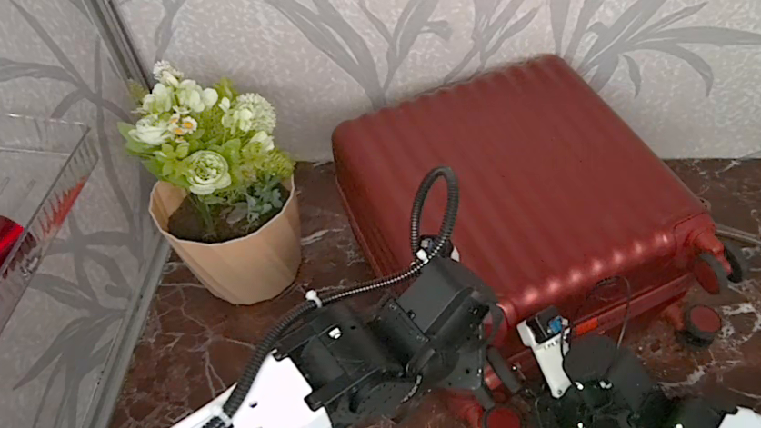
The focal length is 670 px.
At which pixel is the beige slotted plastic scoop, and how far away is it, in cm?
(736, 205), 117.8 cm
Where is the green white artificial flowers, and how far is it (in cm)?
(234, 173), 86.2 cm
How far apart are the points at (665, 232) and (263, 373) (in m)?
0.537
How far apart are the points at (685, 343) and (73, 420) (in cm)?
89.1
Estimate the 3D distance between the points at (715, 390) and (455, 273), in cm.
59.0
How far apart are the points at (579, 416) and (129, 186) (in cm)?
83.9
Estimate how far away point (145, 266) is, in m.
1.149
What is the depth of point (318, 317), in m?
0.501
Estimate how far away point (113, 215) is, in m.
1.068
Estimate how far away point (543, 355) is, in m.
0.741
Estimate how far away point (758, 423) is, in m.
0.577
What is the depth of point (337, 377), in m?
0.470
